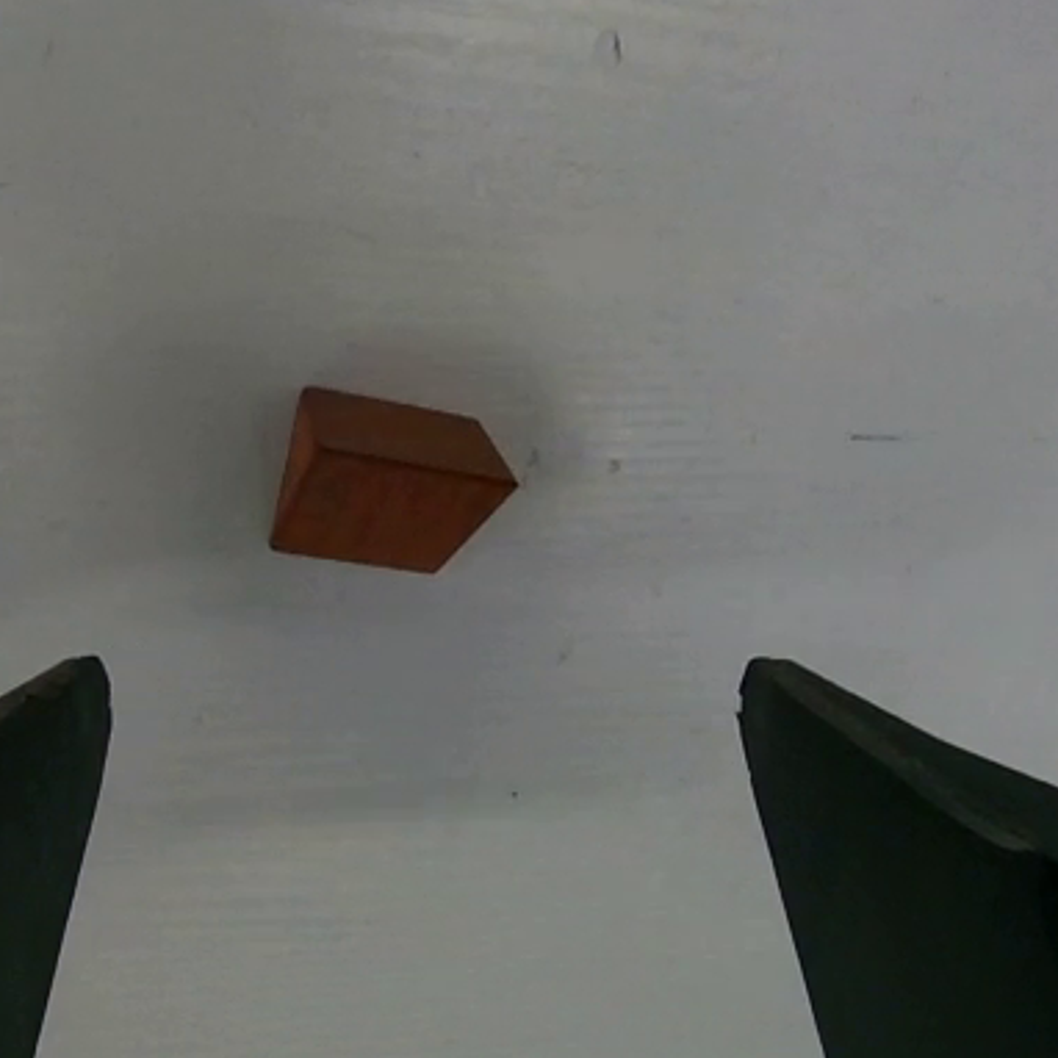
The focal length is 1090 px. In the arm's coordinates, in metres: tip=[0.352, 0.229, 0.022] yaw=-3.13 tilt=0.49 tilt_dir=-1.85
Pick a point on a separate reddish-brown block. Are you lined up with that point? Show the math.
Separate reddish-brown block: pixel (383, 477)
Spot straight below the gripper: (408, 568)
Error right in the image ≈ -0.005 m
Error up in the image ≈ 0.023 m
Image right, in the arm's axes = (cos(yaw), sin(yaw)) = (cos(-3.13), sin(-3.13)) = (-1.000, -0.012)
Image up, in the arm's axes = (-sin(yaw), cos(yaw)) = (0.012, -1.000)
Move = error right * image right + error up * image up = -0.005 * (-1.000, -0.012) + 0.023 * (0.012, -1.000) = (0.005, -0.023) m
Goal = tip + move = (0.352, 0.229) + (0.005, -0.023) = (0.357, 0.206) m
Length of the move = sqrt(0.005^2 + (-0.023)^2) = 0.024 m
Lined up (within 0.02 m)? 0.024 >= 0.02, so no
